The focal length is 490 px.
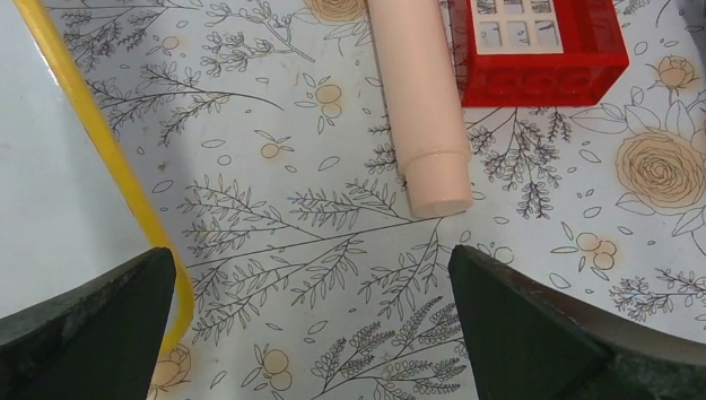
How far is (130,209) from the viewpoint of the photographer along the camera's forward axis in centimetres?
15.4

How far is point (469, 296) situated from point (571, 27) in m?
0.18

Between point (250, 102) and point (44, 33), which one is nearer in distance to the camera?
point (44, 33)

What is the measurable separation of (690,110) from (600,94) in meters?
0.05

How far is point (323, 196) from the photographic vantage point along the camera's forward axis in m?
0.23

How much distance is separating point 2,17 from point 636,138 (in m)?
0.25

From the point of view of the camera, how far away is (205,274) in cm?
21.1

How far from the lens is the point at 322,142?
0.773 feet

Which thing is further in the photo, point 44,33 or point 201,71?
point 201,71

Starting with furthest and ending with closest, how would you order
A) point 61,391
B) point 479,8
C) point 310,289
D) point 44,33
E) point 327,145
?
point 479,8
point 327,145
point 310,289
point 44,33
point 61,391

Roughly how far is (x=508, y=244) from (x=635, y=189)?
0.06 m

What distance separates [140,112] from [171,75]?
0.085ft

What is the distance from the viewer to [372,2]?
243 millimetres

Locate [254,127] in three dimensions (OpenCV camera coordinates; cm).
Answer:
(-4.9, -3.6, 23.8)

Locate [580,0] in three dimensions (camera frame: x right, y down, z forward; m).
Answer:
(0.111, -0.098, 0.248)

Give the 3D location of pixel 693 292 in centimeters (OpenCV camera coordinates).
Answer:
(13.9, 3.8, 21.1)

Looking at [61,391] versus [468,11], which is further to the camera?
[468,11]

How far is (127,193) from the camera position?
0.15m

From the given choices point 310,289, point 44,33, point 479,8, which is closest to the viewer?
point 44,33

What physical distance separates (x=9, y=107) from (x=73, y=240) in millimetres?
45

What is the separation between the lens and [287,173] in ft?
0.75

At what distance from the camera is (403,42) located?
22.2 centimetres

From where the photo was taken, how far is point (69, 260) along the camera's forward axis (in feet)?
0.51
